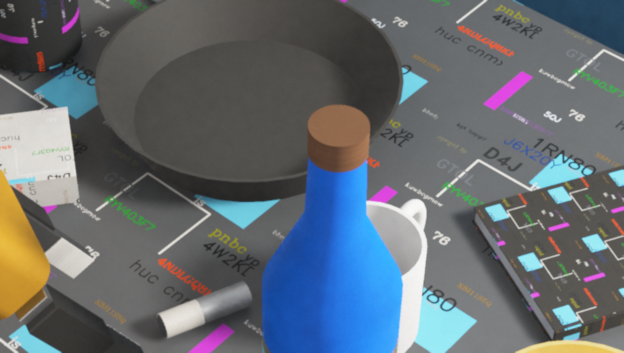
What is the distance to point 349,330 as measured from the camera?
72.6cm

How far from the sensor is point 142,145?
1.094 m

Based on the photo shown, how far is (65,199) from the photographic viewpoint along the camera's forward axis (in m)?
1.049

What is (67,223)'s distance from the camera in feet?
3.405

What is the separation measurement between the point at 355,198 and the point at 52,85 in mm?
520

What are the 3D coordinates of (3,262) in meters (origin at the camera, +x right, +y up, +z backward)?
(-0.159, -0.045, -0.724)

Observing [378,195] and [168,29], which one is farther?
[168,29]

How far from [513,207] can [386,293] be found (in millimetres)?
325

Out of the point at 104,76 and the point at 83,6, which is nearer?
the point at 104,76

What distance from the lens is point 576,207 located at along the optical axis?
103.8 cm

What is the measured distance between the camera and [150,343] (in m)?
0.959

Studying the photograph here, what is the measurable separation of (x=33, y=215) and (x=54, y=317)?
10.6 centimetres

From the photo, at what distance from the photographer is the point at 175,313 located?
955 millimetres

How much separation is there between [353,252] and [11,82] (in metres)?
0.527

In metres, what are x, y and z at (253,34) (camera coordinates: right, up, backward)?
(-0.049, 0.120, -1.188)

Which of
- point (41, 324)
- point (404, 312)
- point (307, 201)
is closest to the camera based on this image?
point (307, 201)

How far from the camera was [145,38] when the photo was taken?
1.148m

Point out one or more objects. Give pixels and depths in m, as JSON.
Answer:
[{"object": "bottle", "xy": [333, 254], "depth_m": 0.710}, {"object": "pan", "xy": [241, 88], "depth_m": 1.144}]
